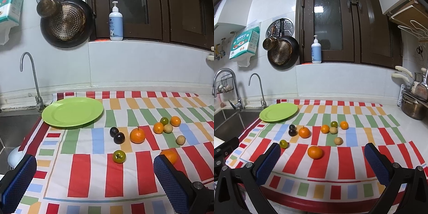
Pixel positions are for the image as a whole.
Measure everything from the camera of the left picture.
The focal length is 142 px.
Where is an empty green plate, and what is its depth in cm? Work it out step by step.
Pixel: (73, 111)
Opposite edges: (41, 115), (103, 108)
Size in the image = sqrt((103 - 41)^2 + (115 - 108)^2) = 62 px
True size: about 22.0 cm
Depth = focal length * true size / size in the image = 142 * 22.0 / 62 = 50.4 cm
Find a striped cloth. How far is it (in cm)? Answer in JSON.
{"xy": [119, 175], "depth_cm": 26.8}
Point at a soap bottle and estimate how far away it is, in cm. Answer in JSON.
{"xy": [115, 23], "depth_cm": 50.7}
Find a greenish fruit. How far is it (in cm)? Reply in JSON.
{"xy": [119, 156], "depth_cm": 28.8}
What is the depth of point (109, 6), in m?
0.520
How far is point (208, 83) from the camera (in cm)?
61.4
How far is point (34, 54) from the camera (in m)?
0.563
